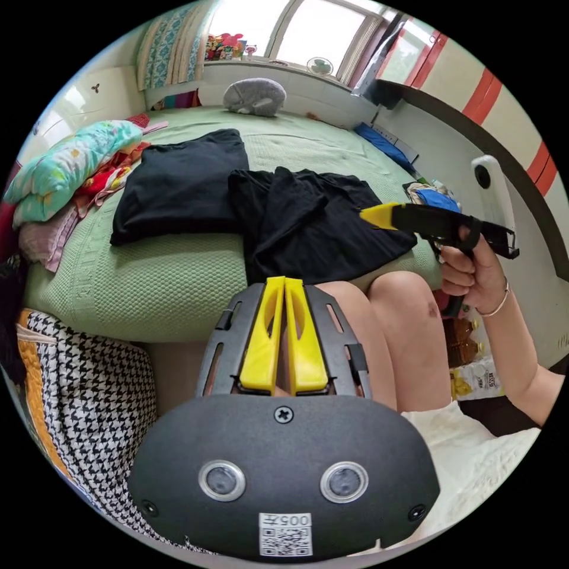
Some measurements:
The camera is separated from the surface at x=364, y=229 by 15.9 inches.
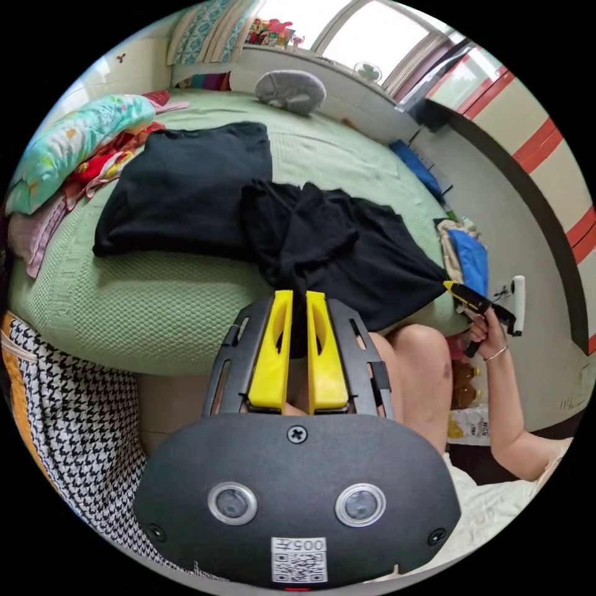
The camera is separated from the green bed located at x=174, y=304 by 8.2 inches.
